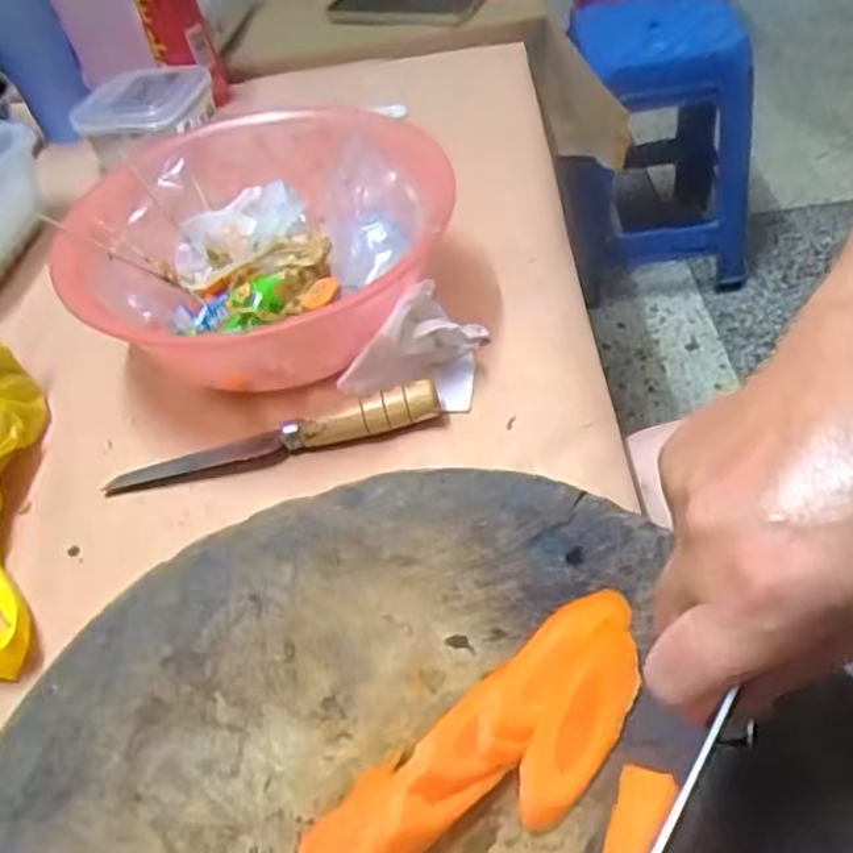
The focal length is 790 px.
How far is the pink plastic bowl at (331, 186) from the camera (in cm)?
52.8
